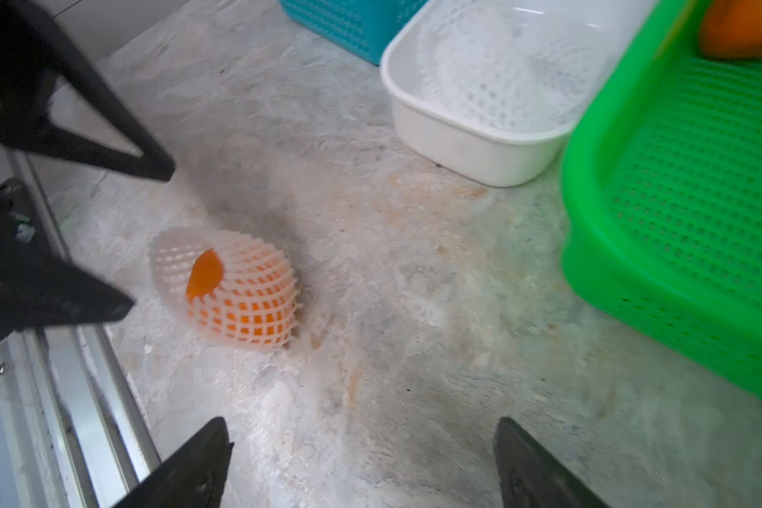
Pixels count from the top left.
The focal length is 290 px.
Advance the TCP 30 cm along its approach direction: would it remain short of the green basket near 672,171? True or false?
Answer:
False
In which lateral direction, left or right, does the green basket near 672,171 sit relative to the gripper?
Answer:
From what I can see, right.
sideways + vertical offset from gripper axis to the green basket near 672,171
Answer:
Shift 24.9 cm right and 4.7 cm up.
